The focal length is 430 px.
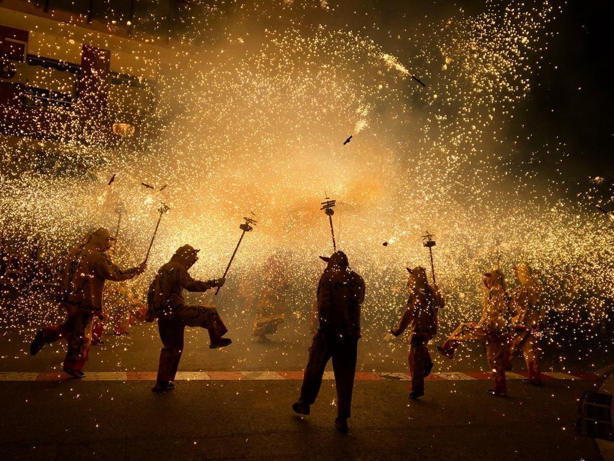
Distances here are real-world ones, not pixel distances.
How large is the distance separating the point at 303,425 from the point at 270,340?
16.4 ft

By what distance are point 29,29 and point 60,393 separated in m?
11.1

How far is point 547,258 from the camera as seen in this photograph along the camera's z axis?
14.4m

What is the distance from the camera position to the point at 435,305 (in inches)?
209

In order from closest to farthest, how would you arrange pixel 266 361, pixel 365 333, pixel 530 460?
pixel 530 460 < pixel 266 361 < pixel 365 333

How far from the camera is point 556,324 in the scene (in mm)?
12063

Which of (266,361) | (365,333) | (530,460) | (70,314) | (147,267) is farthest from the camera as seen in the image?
(147,267)

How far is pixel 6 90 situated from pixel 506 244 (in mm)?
15044

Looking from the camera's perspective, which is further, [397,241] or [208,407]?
[397,241]

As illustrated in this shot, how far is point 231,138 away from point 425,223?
6.37 m

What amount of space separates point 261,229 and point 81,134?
557 cm

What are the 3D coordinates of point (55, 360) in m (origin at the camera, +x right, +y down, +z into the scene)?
(-3.21, 1.66, 5.47)

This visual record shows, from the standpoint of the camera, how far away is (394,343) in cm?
930

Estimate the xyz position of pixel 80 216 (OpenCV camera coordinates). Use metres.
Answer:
(-6.66, -0.43, 12.59)

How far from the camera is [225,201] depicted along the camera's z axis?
12.6m

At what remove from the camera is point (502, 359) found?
554 centimetres

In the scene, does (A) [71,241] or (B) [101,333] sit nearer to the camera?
(B) [101,333]

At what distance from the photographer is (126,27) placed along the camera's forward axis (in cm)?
1204

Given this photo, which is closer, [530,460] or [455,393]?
[530,460]

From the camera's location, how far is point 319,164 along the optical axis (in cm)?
1158

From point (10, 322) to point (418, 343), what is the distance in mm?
7611

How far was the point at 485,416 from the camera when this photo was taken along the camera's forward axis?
4.49 meters

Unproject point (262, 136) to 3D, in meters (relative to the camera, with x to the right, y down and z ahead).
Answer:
(-1.23, -2.58, 11.74)
